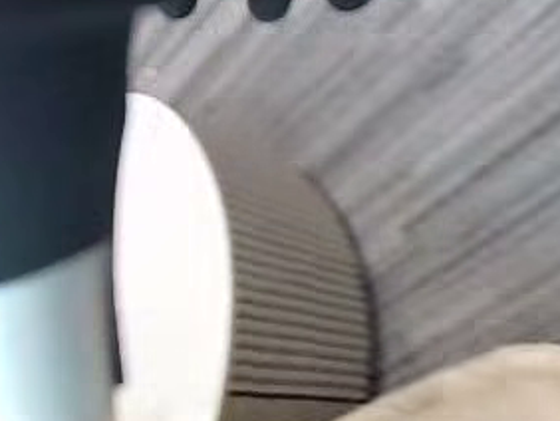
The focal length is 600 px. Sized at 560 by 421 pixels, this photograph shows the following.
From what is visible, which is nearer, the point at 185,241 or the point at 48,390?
the point at 48,390

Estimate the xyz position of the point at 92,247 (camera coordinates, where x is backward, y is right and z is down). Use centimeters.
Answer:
(-6.3, -2.0, 0.4)

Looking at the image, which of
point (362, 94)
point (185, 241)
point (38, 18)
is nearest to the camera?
point (38, 18)

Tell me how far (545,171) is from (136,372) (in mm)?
409

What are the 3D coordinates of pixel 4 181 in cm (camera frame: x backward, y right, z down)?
(-5.3, -2.6, -0.3)

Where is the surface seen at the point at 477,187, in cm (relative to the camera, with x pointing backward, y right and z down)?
(-63.1, 18.9, -2.5)

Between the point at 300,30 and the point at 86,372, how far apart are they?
2.653ft

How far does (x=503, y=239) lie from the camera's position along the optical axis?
0.605 meters

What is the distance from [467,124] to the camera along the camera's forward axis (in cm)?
65.1

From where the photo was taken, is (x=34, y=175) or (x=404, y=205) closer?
(x=34, y=175)

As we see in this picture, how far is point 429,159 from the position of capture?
2.193 feet

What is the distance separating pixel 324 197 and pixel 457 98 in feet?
0.605

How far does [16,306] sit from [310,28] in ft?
2.639

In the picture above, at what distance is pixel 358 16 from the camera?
2.524 feet

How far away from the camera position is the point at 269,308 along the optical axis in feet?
1.793

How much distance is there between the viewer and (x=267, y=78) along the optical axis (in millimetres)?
851

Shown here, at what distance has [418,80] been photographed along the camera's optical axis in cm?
69.7

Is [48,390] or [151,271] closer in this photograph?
[48,390]

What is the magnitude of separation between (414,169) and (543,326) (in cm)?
19.5

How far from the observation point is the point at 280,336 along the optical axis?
551 millimetres

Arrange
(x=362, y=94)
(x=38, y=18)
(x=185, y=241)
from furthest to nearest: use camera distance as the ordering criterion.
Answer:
(x=362, y=94)
(x=185, y=241)
(x=38, y=18)

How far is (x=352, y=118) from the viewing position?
741 millimetres

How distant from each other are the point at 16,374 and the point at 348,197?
0.669 metres
